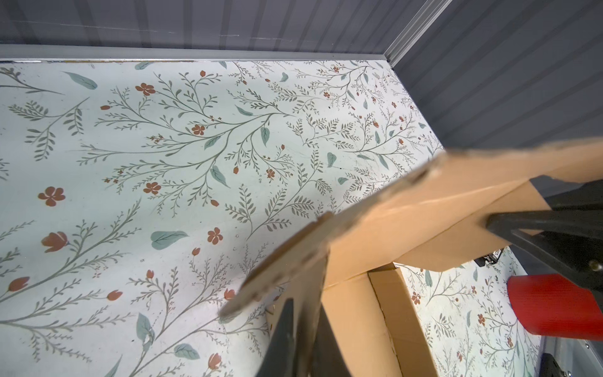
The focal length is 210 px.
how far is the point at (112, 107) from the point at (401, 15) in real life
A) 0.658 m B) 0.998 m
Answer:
A) 0.658 m
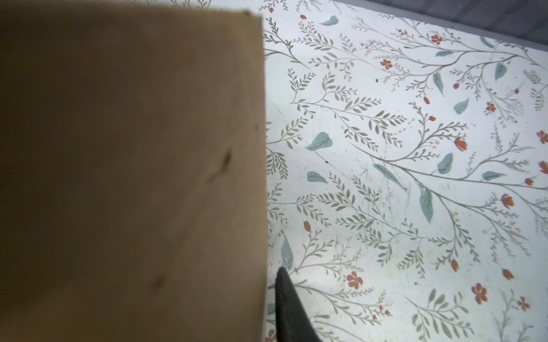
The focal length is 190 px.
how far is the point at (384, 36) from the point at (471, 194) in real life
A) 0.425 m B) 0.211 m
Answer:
B) 0.211 m
